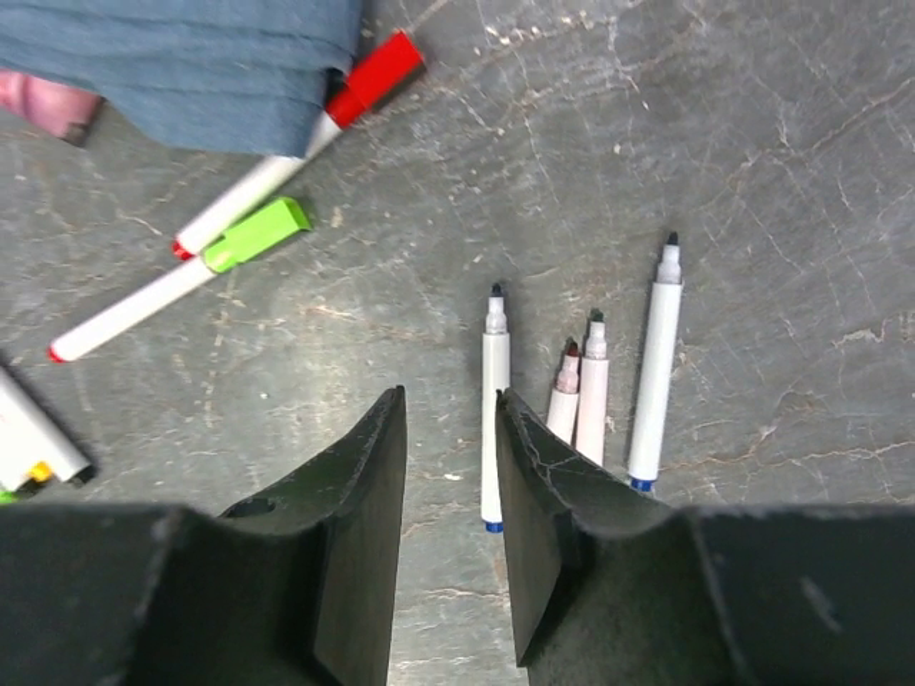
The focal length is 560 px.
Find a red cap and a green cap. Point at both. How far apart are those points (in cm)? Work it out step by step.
Red cap: pixel (395, 60), depth ~ 16.8 cm
Green cap: pixel (272, 225), depth ~ 18.0 cm
Difference in the image plane ~ 6.3 cm
Depth difference = 18.0 - 16.8 = 1.2 cm
Total distance = sqrt(difference in the image plane**2 + depth difference**2) = sqrt(6.3**2 + 1.2**2) = 6.4 cm
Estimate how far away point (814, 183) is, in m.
0.177
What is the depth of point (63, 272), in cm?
20.1
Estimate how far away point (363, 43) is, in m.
0.180
